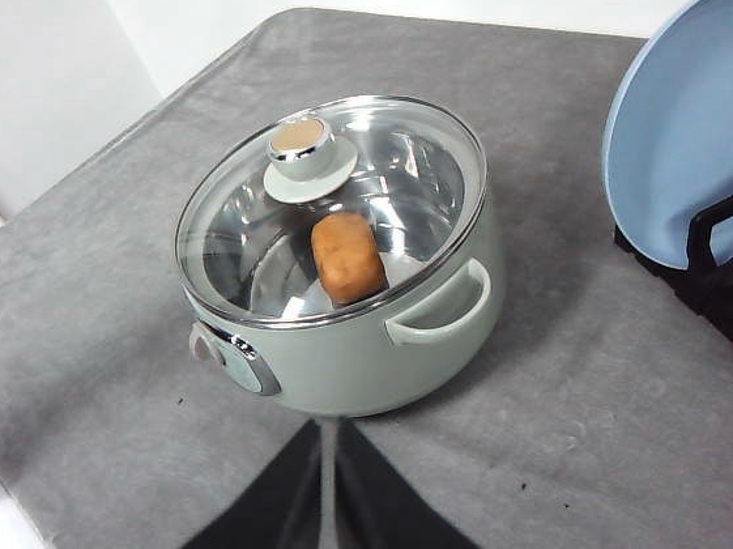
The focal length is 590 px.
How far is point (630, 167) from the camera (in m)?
0.412
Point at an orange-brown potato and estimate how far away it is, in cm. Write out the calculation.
Pixel: (350, 271)
Opposite edges: (317, 266), (377, 247)
Size in the image = sqrt((377 - 317)^2 + (266 - 247)^2) = 63 px
Physical size ≈ 4.8 cm
Depth = focal length * physical size / size in the image = 590 * 4.8 / 63 = 45.0 cm
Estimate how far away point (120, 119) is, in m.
1.570
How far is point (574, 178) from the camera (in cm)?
56.0
